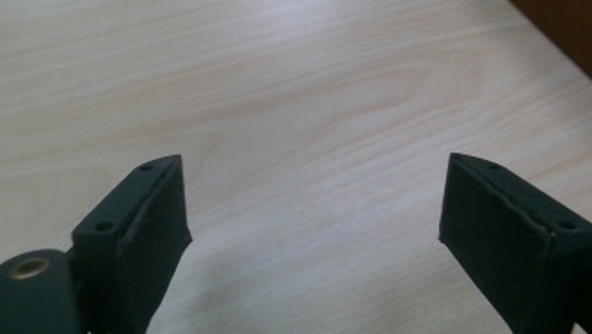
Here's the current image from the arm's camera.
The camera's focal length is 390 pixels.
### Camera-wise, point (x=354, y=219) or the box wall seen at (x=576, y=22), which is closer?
point (x=354, y=219)

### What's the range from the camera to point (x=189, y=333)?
roughly 11.9 cm

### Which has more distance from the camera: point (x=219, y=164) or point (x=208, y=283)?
point (x=219, y=164)

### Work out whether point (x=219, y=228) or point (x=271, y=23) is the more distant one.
point (x=271, y=23)

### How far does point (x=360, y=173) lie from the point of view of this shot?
roughly 14.8 cm

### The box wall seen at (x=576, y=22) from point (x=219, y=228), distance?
roughly 17.5 cm

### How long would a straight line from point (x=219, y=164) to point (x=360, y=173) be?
roughly 5.4 cm

